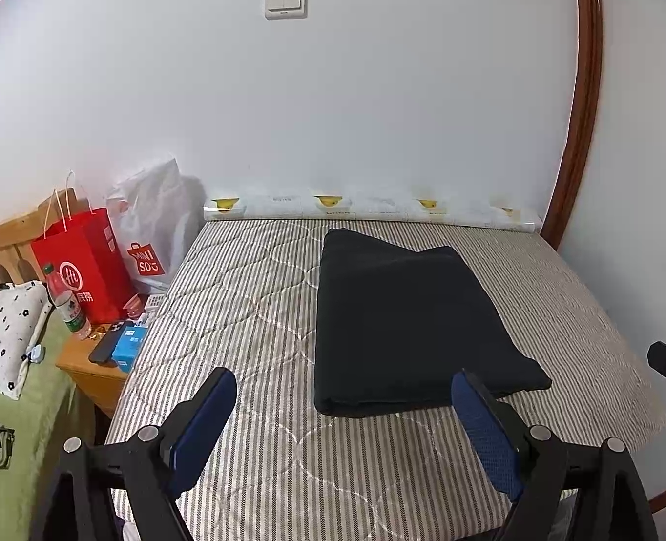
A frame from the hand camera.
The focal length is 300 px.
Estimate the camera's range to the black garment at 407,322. Approximately 339mm
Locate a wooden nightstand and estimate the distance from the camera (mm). 100,375, 475mm
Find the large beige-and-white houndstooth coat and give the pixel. No large beige-and-white houndstooth coat visible
